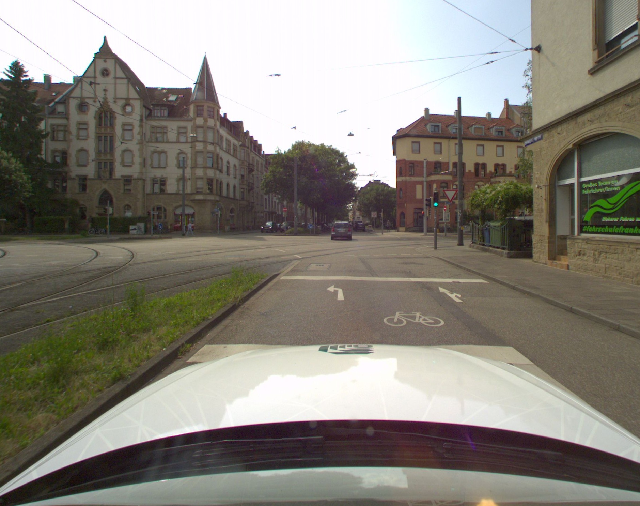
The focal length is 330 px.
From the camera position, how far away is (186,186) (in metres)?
46.3

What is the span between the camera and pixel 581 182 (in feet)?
29.7

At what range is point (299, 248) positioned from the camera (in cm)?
1891

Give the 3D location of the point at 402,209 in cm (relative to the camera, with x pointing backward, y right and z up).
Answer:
(-4894, 1255, 651)

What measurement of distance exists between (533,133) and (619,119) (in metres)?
3.60

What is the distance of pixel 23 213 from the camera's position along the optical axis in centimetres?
4351

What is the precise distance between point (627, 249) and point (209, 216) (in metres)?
45.7

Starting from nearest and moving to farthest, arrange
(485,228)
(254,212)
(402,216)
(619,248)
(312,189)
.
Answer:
(619,248) → (485,228) → (312,189) → (402,216) → (254,212)

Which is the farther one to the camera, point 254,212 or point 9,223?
point 254,212

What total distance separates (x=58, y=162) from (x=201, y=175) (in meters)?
19.1

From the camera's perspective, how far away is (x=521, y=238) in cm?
1377

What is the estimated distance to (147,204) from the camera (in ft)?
153

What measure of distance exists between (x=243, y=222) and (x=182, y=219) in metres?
14.2

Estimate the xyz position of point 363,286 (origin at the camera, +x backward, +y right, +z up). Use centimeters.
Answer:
(-773, 104, -75)

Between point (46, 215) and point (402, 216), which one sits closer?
point (46, 215)

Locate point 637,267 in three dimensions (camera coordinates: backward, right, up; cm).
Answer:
(-706, 716, -33)

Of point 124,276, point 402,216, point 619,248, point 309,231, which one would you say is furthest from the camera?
point 402,216

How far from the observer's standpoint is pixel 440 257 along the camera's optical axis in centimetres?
1381

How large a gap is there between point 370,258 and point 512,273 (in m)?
5.72

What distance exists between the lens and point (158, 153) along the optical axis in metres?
46.0

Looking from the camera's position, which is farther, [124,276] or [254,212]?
[254,212]

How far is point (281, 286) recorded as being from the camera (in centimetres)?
782

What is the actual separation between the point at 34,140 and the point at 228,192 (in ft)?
77.6
